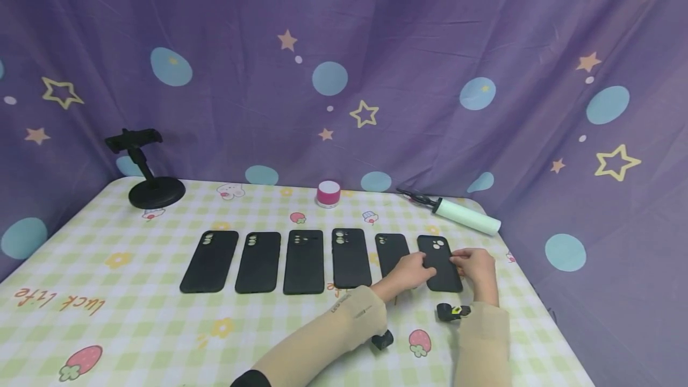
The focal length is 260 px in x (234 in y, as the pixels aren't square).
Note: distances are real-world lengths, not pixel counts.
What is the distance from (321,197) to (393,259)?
24.2 cm

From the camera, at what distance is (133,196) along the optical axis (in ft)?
2.00

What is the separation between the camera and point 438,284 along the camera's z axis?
1.739ft

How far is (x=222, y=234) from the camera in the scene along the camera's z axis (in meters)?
0.55

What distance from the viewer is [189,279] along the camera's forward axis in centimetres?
46.6

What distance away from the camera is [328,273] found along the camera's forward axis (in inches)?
20.37

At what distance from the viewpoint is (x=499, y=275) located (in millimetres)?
584

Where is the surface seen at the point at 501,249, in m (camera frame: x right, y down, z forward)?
(0.376, 0.154, 0.638)

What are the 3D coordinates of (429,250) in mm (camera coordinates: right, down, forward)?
(185, 149, 605)

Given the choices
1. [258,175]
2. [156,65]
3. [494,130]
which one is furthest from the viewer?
[258,175]

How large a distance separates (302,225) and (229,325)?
0.841ft

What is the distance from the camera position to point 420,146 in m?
0.65

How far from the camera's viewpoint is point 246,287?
47.5cm

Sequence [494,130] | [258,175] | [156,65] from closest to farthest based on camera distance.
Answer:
[156,65], [494,130], [258,175]

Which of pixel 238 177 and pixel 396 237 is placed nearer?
pixel 396 237

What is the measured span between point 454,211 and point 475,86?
328 mm

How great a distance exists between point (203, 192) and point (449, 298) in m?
0.64

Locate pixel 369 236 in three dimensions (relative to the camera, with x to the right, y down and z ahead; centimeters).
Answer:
(4.4, 11.3, 60.7)

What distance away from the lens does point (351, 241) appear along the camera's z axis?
0.59m

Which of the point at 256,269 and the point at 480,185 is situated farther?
the point at 480,185

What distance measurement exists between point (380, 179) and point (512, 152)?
34.1cm

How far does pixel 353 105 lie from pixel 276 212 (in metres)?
0.34

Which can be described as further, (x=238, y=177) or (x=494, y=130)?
(x=238, y=177)
